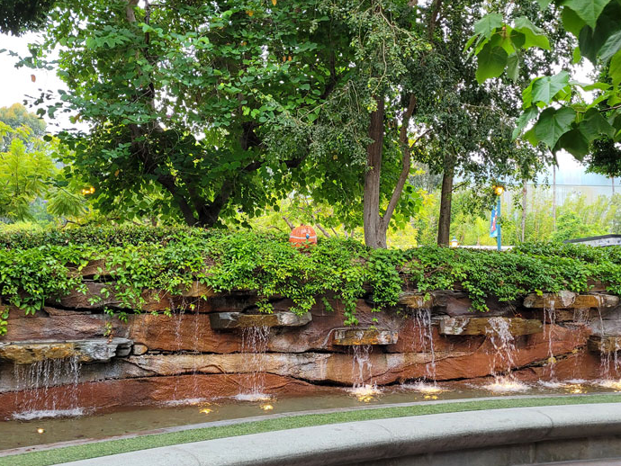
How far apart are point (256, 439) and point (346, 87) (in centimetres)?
703

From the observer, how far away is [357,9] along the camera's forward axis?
9.82 m

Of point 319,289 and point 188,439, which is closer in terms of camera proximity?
point 188,439

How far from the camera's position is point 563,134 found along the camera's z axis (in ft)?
7.63

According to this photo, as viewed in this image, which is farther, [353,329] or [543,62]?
[543,62]

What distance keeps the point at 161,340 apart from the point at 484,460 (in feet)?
15.0

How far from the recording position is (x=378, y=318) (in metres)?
9.44

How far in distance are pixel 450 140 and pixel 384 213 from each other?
2.57 metres

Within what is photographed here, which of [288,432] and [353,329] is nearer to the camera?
[288,432]

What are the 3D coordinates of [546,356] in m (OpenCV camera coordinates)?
(4.01, 2.10, 10.33)

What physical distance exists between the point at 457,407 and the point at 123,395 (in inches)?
165

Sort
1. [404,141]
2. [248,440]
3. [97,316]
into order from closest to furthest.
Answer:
1. [248,440]
2. [97,316]
3. [404,141]

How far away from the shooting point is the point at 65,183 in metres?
11.4

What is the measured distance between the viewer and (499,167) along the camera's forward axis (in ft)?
36.2

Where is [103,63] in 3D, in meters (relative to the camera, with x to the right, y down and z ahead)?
(-3.97, -3.24, 11.77)

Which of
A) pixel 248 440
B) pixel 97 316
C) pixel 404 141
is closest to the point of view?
pixel 248 440

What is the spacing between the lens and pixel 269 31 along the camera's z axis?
10924mm

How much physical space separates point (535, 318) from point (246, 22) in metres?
7.20

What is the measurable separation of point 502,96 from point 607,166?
3.30m

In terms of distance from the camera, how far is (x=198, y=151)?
11.7 meters

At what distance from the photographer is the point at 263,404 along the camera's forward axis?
7.99 meters

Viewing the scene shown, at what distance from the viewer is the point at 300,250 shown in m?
9.28

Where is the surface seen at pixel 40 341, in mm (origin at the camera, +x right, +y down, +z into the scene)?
(-3286, 1324, 7377)
